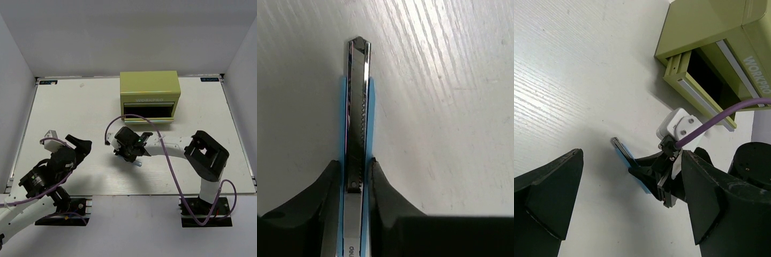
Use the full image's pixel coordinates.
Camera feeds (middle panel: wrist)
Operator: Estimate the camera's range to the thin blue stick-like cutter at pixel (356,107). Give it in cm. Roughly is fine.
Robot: 13 centimeters
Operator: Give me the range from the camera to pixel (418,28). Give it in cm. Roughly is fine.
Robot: 13 centimeters
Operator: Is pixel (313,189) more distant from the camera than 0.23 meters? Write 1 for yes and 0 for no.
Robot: 0
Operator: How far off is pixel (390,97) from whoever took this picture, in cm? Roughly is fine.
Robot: 14 centimeters
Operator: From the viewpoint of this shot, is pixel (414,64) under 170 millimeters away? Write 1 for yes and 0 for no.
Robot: 1
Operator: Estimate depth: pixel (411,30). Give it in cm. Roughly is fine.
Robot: 13 centimeters
